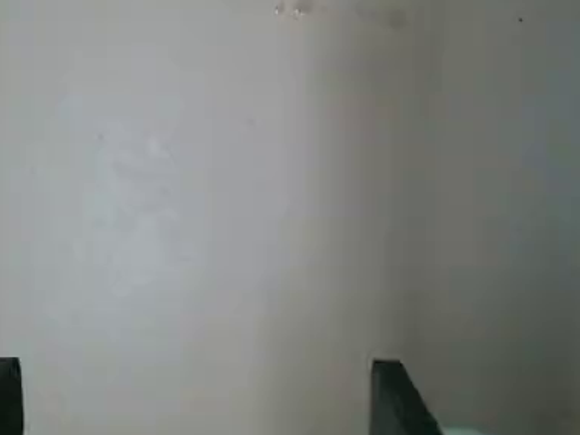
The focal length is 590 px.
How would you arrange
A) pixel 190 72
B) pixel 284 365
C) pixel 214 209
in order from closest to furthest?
pixel 190 72, pixel 214 209, pixel 284 365

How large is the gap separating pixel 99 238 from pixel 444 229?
0.33 m

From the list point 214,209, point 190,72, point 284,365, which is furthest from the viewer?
point 284,365

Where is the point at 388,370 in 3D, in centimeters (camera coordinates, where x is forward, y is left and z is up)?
(13.8, -2.2, -3.4)

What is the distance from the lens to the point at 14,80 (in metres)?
0.52

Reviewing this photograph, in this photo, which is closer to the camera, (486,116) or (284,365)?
(486,116)

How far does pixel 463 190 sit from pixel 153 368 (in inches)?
13.97

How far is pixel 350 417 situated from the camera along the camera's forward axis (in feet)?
2.08

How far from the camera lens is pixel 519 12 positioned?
1.753 ft

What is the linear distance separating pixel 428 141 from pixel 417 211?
0.07m

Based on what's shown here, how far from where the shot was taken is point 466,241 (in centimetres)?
59.0

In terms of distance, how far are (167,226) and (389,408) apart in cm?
46.8

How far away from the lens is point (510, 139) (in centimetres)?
56.5

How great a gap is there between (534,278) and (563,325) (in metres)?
0.06

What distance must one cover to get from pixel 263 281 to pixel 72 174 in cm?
21.3

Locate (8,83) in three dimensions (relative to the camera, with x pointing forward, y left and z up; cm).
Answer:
(52.4, 26.3, 12.6)

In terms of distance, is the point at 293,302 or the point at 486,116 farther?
the point at 293,302

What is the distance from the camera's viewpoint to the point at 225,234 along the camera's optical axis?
575 mm

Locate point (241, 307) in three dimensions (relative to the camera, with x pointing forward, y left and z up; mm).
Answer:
(596, 49, -89)

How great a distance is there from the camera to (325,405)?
630mm

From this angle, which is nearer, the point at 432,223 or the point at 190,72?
the point at 190,72

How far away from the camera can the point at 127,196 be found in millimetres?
559

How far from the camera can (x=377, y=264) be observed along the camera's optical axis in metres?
0.59
